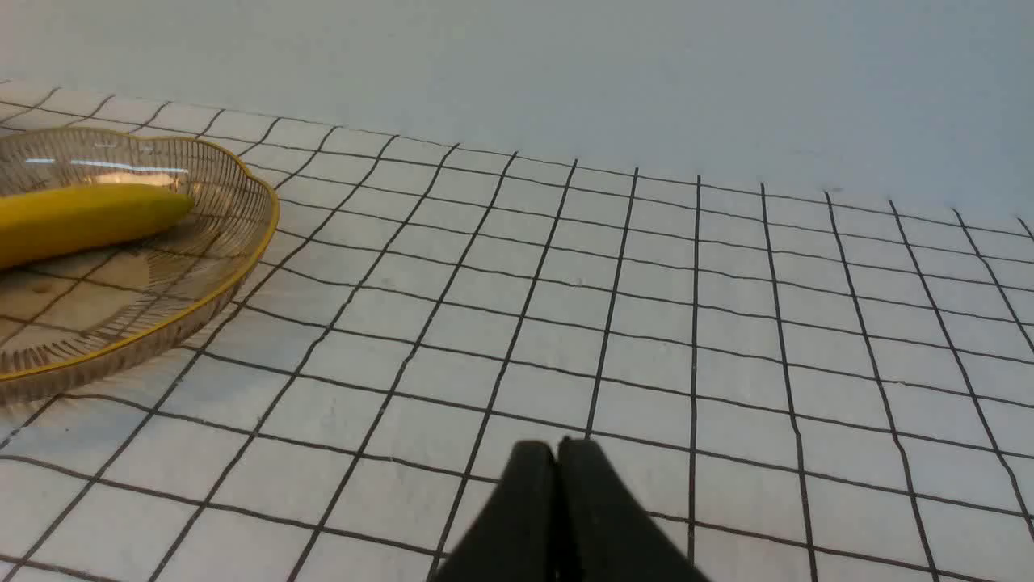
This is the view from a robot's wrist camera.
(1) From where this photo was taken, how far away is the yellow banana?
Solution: 0.364 m
